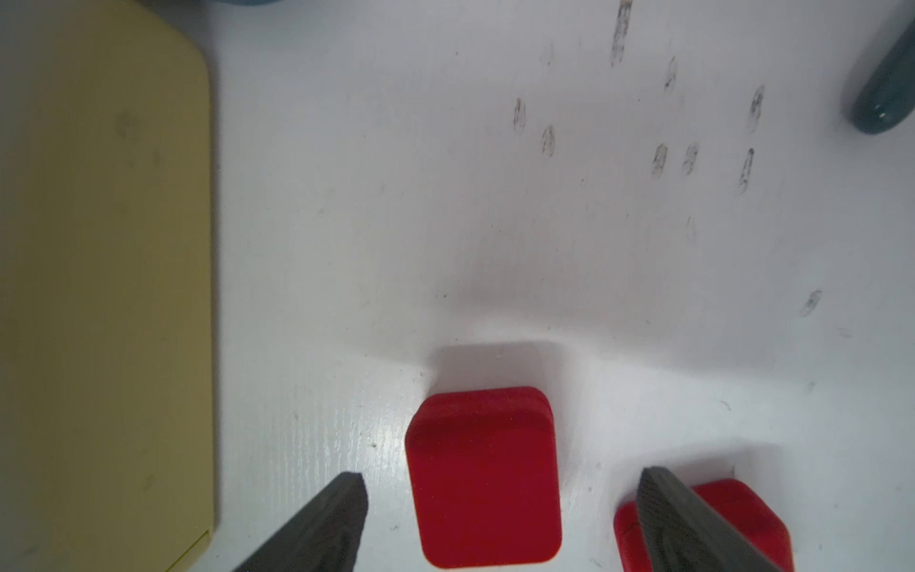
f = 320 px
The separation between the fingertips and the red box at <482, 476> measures 2 centimetres.
